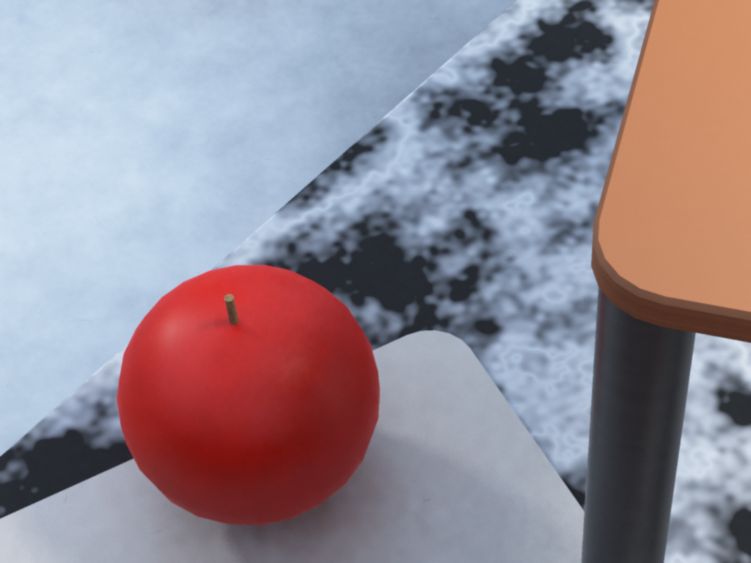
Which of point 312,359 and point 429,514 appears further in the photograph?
point 429,514

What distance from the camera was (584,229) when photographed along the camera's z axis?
554 mm

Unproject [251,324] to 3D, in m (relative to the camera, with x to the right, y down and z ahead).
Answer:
(-0.033, 0.011, 0.450)

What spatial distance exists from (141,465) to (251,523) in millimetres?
34

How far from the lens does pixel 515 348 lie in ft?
1.726

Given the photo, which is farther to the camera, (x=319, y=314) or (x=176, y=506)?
(x=176, y=506)

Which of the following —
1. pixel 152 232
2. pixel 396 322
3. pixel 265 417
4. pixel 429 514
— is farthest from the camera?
pixel 152 232

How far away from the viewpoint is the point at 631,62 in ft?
1.972

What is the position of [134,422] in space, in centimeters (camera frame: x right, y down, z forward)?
(-6.5, 3.8, 45.6)

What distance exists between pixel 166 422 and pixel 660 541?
0.139 m

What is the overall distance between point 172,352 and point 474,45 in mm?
211

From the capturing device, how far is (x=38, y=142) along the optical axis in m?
1.726

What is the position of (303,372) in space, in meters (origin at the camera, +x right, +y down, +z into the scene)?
(-0.019, 0.024, 0.447)

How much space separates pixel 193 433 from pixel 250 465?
1.7 centimetres

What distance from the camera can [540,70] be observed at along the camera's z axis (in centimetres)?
60.2

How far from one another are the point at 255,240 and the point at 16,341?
1.050 m

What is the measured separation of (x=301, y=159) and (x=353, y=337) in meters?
1.234

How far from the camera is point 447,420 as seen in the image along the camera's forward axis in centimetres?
50.8

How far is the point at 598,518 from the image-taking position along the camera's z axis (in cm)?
36.9

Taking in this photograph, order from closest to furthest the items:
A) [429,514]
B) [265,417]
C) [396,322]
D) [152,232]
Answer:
[265,417] → [429,514] → [396,322] → [152,232]

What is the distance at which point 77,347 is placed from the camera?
1558mm

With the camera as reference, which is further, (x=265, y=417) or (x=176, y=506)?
(x=176, y=506)

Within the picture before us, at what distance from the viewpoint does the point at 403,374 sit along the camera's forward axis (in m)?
0.520
